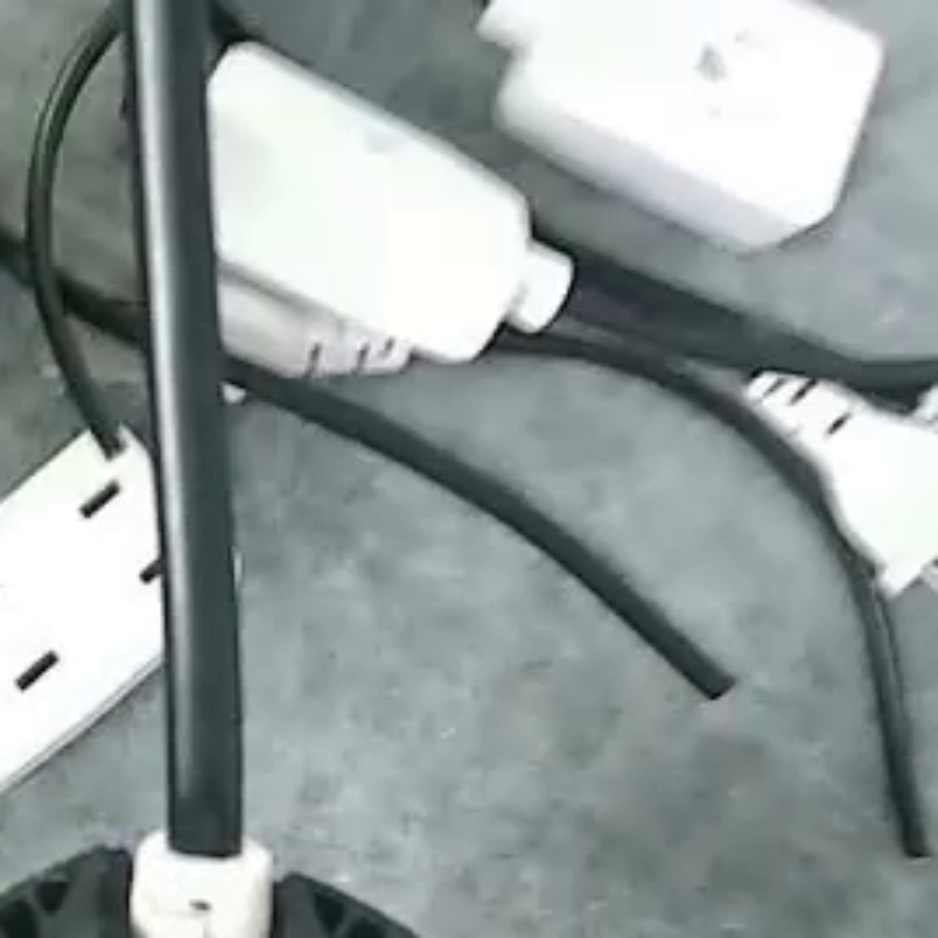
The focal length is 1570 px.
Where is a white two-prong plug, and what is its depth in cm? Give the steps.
Position in the image: (915, 491)
Opposite edges: (875, 561), (932, 429)
Apparent span = √((932 - 875)² + (561 - 429)²) = 144 px
Real span ≈ 2.1 cm
Depth = focal length × real span / apparent span = 1570 × 2.1 / 144 = 22.9 cm
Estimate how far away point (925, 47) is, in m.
0.254
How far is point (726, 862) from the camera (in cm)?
24.1
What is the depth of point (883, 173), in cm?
25.2
